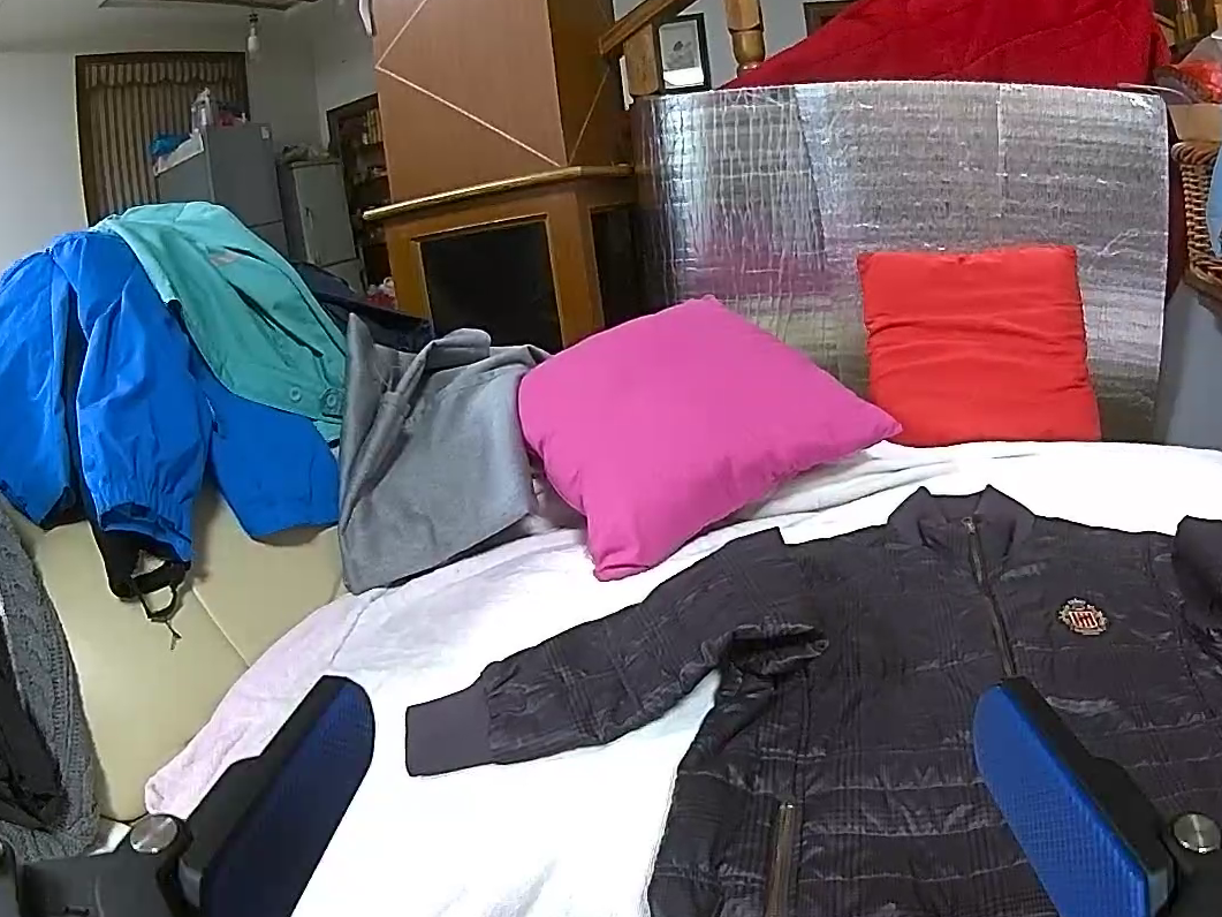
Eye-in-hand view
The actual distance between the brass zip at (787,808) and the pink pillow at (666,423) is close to 48.6 cm.
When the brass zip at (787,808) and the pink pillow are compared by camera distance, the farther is the pink pillow.
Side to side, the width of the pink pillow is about 35.7 cm.
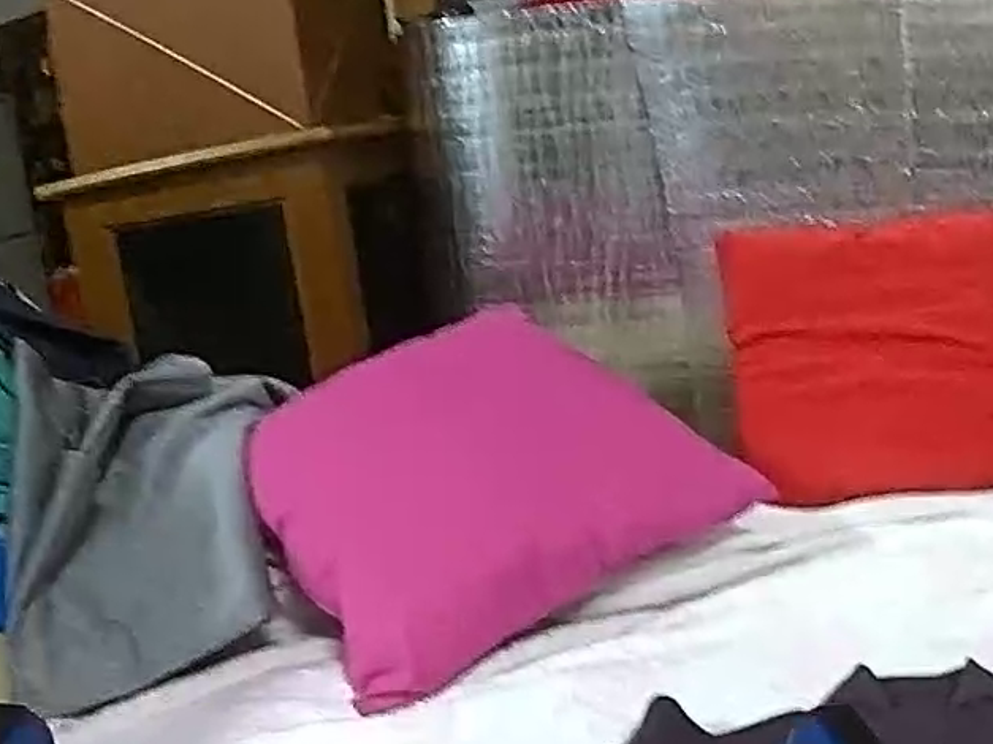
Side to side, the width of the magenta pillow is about 35.7 cm.
